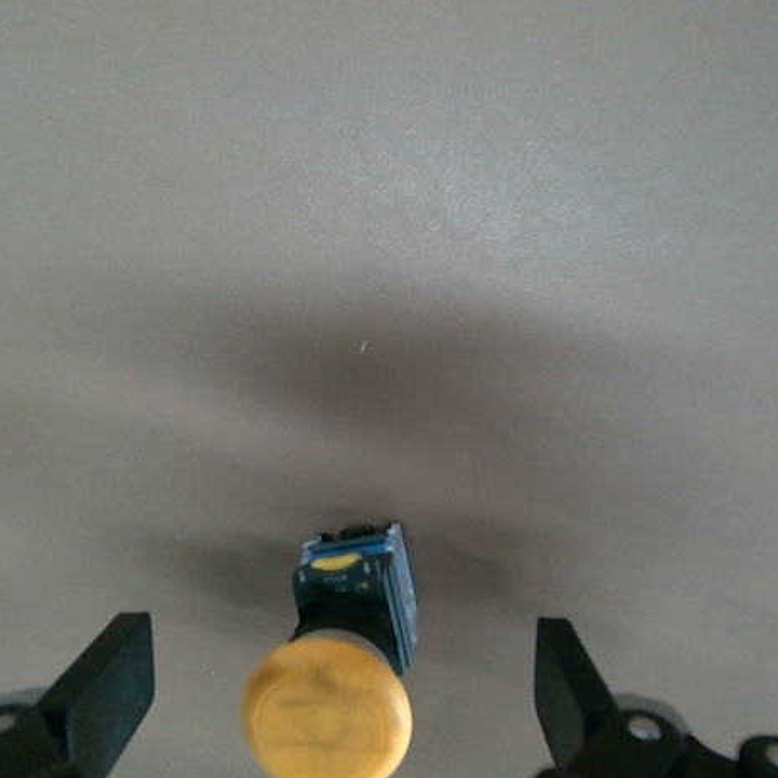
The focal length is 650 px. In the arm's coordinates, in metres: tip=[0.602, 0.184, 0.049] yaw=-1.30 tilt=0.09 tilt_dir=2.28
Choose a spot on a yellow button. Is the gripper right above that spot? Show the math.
Yellow button: at (325, 719)
Going straight down, the gripper lands at: (350, 633)
Offset right in the picture ≈ -0.002 m
Offset up in the picture ≈ -0.006 m
Picture right, in the arm's axes = (cos(yaw), sin(yaw)) = (cos(-1.30), sin(-1.30)) = (0.267, -0.964)
Picture up, in the arm's axes = (-sin(yaw), cos(yaw)) = (0.964, 0.267)
Move = offset right × picture right + offset up × picture up = -0.002 × (0.267, -0.964) + (-0.006) × (0.964, 0.267) = (-0.006, 0.000) m
Target = tip + move = (0.602, 0.184) + (-0.006, 0.000) = (0.596, 0.184) m
Distance to move = √((-0.006)² + 0.000²) = 0.006 m
Lined up (within 0.02 m)? 0.006 < 0.02, so yes
